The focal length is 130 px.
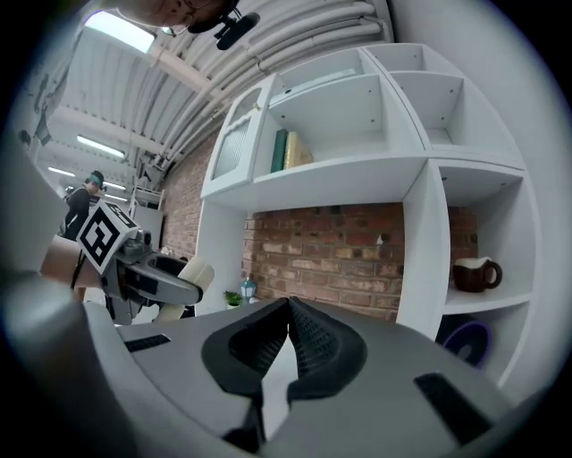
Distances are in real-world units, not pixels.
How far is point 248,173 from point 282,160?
142mm

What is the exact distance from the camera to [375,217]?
0.475m

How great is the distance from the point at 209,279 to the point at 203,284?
0.048ft

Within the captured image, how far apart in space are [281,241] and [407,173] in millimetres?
569

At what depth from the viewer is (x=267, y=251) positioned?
0.711 metres

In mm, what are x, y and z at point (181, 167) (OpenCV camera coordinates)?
(-1941, -1154, 1981)

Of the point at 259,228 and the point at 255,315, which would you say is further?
the point at 259,228

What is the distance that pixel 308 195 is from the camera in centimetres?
42.9

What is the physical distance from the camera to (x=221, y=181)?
1.438 feet

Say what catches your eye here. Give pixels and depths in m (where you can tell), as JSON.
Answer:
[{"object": "purple bowl", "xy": [470, 341]}, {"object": "mug", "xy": [474, 272]}, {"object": "fan", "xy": [194, 272], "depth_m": 0.160}]

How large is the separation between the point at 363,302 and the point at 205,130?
2529 millimetres

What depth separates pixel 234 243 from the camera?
0.665m

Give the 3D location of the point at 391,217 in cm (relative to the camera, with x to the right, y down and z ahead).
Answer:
(39.9, -4.8, 44.5)

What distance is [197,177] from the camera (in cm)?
141.2

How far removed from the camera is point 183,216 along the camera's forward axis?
4.791ft

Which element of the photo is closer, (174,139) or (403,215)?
(403,215)

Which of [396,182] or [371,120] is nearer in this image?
[396,182]

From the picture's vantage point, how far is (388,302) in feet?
1.326
